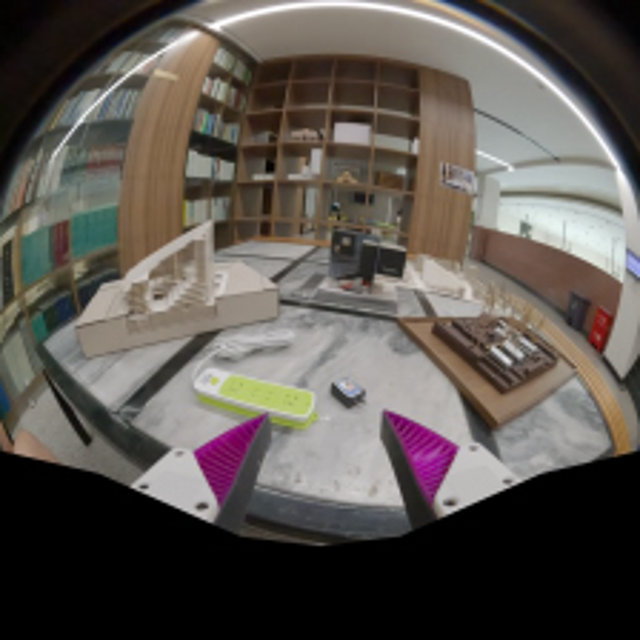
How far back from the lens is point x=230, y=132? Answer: 2.18 m
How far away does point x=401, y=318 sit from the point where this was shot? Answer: 0.70 m
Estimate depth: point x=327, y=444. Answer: 0.32 m
